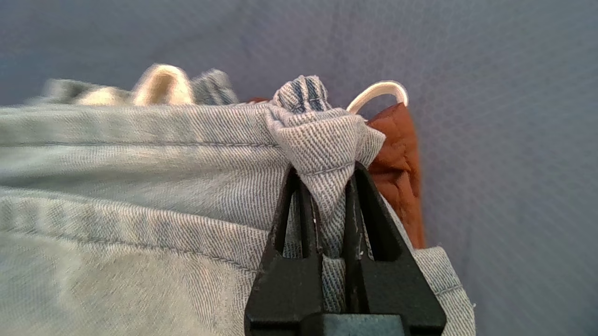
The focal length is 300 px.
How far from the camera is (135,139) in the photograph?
0.126 meters
